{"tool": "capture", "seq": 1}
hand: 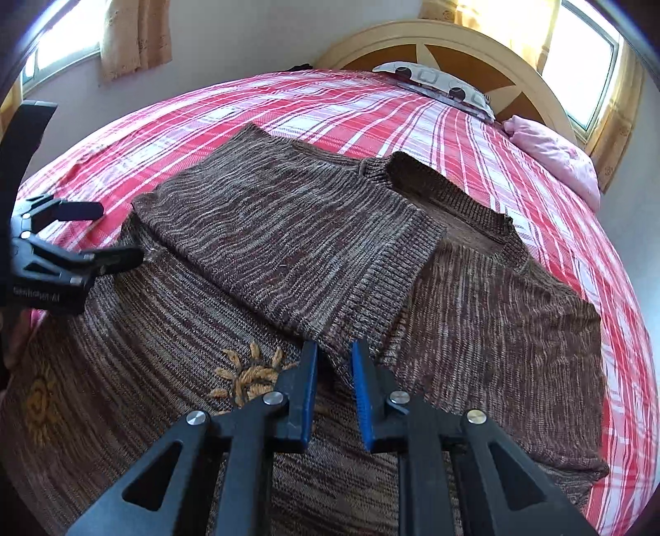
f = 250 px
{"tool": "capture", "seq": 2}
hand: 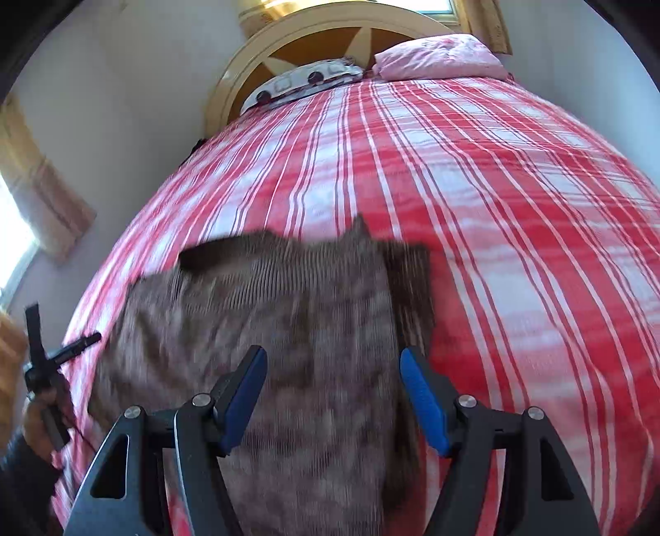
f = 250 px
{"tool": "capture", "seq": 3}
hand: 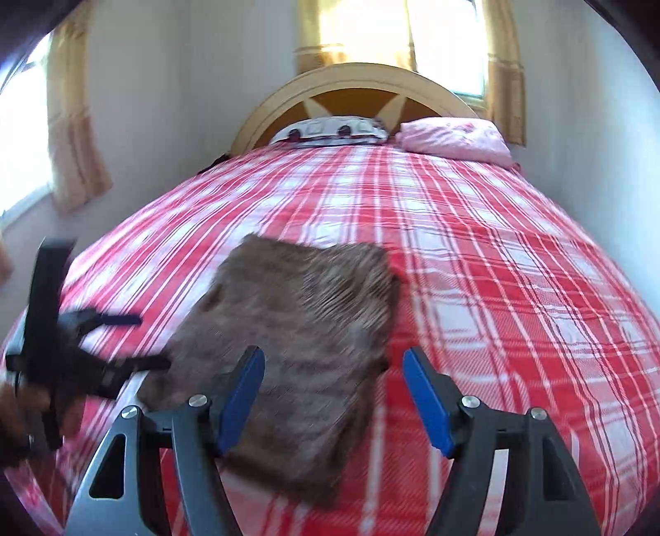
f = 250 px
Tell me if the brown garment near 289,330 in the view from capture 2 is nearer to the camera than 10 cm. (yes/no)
no
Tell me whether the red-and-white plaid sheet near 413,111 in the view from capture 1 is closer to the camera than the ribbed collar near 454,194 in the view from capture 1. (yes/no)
no
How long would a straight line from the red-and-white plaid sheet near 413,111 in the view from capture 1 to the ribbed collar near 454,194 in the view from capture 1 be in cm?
49.0 cm
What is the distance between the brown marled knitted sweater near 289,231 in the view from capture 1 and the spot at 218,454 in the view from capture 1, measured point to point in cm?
13.2 cm
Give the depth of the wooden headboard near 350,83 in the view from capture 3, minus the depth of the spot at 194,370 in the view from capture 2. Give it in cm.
101.1 cm
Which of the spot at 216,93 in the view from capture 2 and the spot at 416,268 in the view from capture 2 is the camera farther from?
the spot at 216,93 in the view from capture 2
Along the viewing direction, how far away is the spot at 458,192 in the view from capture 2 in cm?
23.7 cm
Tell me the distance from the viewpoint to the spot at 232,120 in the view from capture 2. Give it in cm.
135.0 cm
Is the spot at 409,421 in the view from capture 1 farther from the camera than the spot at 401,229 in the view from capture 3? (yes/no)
no
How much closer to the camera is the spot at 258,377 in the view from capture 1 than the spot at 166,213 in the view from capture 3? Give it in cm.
51.0 cm
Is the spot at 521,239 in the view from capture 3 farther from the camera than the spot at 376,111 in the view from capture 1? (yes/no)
no
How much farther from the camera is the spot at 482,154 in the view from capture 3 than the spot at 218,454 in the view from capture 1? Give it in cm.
83.0 cm
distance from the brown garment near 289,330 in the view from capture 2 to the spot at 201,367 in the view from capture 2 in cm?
9.6 cm
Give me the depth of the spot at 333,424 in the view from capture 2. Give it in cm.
13.1 cm
